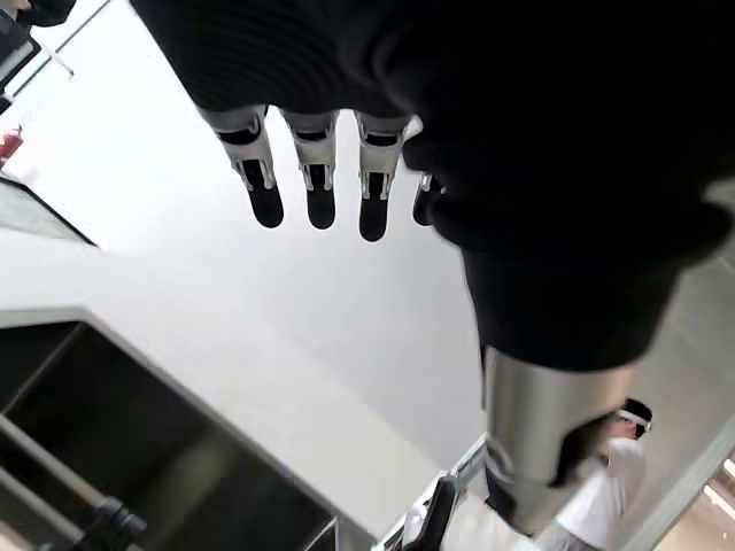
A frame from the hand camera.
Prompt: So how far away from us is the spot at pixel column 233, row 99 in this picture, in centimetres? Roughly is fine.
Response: About 9 cm.

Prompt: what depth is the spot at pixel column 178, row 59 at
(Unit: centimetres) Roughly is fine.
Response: The depth is 8 cm.

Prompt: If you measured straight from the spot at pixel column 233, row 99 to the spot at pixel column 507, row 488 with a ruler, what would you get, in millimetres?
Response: Roughly 119 mm in a straight line.

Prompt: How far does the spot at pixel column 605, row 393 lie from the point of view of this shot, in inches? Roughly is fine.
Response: Looks like 3 in.

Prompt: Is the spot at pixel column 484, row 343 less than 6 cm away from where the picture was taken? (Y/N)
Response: N

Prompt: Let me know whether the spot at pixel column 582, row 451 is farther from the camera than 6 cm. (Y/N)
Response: Y

